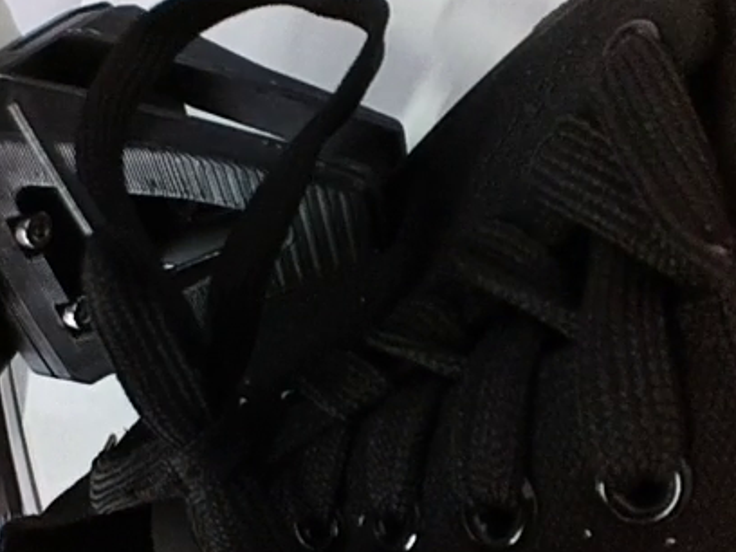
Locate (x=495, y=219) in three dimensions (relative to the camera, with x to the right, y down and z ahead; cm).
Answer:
(1.6, -0.7, 7.5)

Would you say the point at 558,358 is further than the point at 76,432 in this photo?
No

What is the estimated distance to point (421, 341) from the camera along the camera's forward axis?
0.08 meters

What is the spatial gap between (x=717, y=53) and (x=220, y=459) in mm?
80

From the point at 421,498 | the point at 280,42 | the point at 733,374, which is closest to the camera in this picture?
the point at 733,374

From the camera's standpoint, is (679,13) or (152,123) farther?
(152,123)

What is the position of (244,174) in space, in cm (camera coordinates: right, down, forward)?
(-2.0, -1.6, 9.7)

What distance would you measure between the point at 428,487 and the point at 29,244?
0.09m

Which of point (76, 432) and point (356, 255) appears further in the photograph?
point (76, 432)

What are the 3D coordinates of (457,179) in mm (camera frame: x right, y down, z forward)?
(12, -13, 85)

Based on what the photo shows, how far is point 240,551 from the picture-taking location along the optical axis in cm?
7.3

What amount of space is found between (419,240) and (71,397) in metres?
0.33

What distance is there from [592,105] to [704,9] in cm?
1.9

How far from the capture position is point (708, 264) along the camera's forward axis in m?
0.05

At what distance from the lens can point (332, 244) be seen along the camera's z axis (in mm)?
101

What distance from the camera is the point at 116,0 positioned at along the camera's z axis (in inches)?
15.06

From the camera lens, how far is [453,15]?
0.463 ft

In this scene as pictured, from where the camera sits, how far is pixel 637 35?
64mm

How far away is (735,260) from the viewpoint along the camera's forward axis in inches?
2.04

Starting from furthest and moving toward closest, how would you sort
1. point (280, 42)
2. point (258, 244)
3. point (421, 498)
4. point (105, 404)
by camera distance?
point (105, 404) → point (280, 42) → point (258, 244) → point (421, 498)

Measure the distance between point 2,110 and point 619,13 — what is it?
9.8 cm

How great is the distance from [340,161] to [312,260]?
0.02 metres

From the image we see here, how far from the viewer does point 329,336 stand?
87 mm
